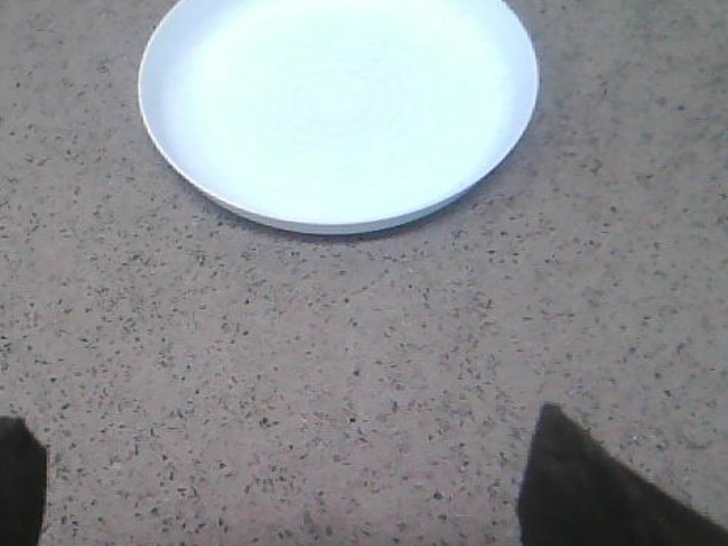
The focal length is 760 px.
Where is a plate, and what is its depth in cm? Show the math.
Location: (325, 97)
Endpoints: (139, 99), (534, 99)
Size in pixels = 534 − 139 = 395 px
Real size ≈ 17.6 cm
Depth = focal length × real size / size in pixels = 760 × 17.6 / 395 = 33.9 cm
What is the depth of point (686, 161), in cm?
33.1
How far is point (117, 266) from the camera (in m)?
0.325
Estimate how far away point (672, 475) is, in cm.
26.3
